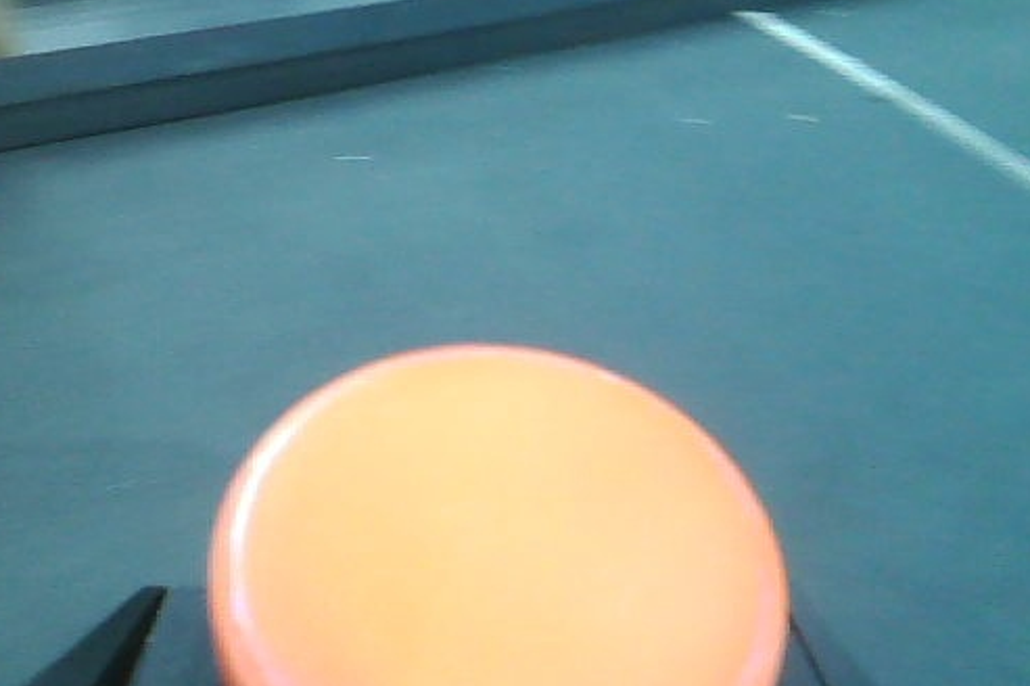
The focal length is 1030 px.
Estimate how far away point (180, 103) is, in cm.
83.8
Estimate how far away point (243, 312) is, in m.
0.69
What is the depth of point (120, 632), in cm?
10.5
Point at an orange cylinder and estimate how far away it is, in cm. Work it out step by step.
Position in the image: (500, 611)
Endpoints: (214, 624), (786, 624)
Size in pixels = 786 − 214 = 572 px
Real size ≈ 4.8 cm
Distance from the camera = focal length × real size / size in pixels = 1030 × 4.8 / 572 = 8.6 cm
